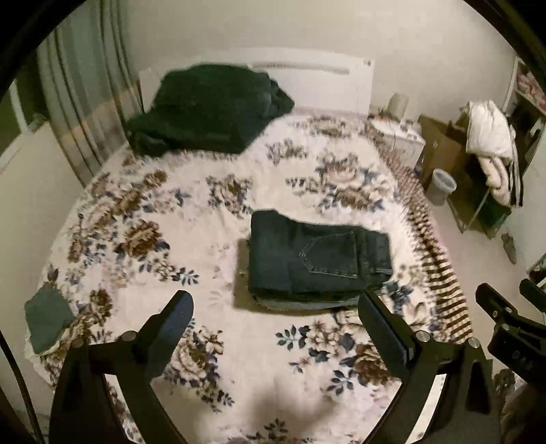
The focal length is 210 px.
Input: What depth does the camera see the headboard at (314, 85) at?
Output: 145.8 centimeters.
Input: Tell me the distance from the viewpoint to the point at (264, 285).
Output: Looks like 47.9 centimeters.
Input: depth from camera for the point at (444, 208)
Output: Roughly 171.8 centimeters from the viewpoint.
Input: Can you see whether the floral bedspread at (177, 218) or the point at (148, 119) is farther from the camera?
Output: My answer is the point at (148, 119).
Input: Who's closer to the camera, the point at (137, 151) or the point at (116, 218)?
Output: The nearer one is the point at (116, 218).
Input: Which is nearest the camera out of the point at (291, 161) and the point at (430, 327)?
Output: The point at (430, 327) is nearer.
